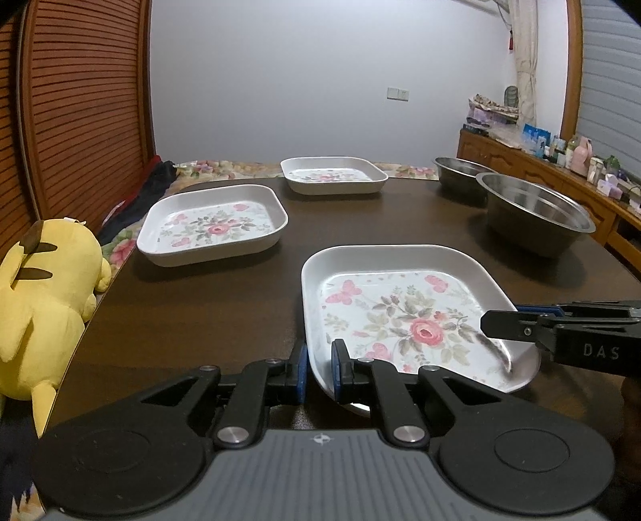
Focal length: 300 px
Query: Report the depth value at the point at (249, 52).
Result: 5.2 ft
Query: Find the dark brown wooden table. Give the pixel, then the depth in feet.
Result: (224, 305), 0.7 ft
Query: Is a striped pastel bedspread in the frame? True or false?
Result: false
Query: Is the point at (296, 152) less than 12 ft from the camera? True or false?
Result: true
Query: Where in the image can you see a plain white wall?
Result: (321, 72)
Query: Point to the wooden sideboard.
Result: (533, 172)
